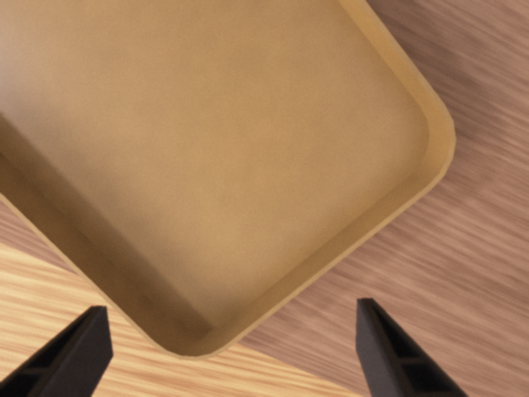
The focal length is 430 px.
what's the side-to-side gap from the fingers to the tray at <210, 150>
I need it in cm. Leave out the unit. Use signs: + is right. -1.6
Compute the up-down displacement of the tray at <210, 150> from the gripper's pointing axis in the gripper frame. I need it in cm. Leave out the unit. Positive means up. +3.2
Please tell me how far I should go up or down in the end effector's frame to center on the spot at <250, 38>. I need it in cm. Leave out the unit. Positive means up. +8.1
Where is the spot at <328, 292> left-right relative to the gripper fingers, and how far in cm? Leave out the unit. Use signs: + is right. +4.1
